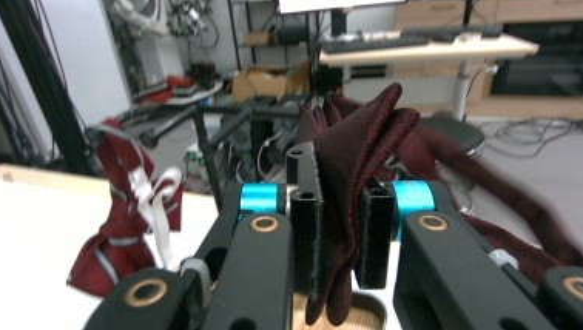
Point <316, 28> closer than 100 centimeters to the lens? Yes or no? no
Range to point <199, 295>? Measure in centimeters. About 6.1 centimeters.
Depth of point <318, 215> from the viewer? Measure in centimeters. Roughly 8.3 centimeters from the viewpoint.
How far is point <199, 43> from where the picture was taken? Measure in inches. That's 129.2 inches.
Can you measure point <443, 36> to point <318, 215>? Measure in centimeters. 156.3 centimeters
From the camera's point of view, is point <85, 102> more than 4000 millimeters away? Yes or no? no
